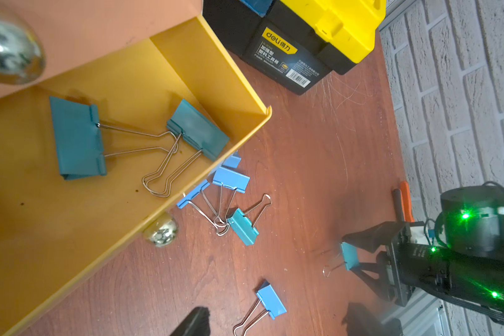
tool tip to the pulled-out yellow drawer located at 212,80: 0.173 meters.
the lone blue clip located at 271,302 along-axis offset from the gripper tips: 0.157 meters.
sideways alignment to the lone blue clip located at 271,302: Left: 0.014 meters.
